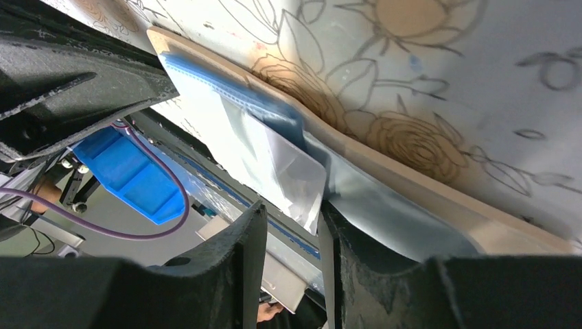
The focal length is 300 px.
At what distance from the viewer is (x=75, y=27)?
126 mm

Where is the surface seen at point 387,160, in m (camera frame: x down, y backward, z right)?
(-0.002, -0.086, 0.027)

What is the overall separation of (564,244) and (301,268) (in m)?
0.408

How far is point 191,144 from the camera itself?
0.920ft

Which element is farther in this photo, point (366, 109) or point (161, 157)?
point (161, 157)

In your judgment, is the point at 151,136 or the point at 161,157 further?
the point at 161,157

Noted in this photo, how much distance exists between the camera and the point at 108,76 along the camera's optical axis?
0.426 feet

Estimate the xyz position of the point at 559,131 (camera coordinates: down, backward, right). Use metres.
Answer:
(-0.006, -0.051, 0.046)

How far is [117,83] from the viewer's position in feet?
0.439

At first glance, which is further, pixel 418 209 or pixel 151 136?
pixel 151 136

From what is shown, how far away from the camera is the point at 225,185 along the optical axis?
0.314 meters

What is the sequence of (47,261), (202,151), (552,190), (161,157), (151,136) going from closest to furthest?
(47,261) → (552,190) → (202,151) → (151,136) → (161,157)

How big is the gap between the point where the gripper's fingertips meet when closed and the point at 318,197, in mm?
28

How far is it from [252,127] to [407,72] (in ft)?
0.217

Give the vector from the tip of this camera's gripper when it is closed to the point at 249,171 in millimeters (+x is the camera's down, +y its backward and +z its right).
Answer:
(-16, -6, -22)

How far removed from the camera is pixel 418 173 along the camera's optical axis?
0.082m

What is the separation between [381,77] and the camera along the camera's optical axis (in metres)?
0.068

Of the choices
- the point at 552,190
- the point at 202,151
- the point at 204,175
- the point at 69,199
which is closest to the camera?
the point at 552,190

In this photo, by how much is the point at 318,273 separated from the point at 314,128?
323 mm

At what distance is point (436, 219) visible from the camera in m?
0.086

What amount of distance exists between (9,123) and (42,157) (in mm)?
20

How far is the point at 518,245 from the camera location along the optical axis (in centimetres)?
7.4

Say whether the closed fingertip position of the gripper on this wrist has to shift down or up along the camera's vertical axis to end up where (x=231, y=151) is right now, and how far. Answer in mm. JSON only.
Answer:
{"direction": "up", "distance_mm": 27}

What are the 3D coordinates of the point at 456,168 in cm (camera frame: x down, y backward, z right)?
(0.0, -7.5, 4.1)

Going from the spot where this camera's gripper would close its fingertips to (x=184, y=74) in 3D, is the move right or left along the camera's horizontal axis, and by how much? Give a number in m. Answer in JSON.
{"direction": "left", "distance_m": 0.043}

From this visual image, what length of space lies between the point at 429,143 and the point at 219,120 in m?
0.090

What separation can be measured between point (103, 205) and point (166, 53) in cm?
248.6
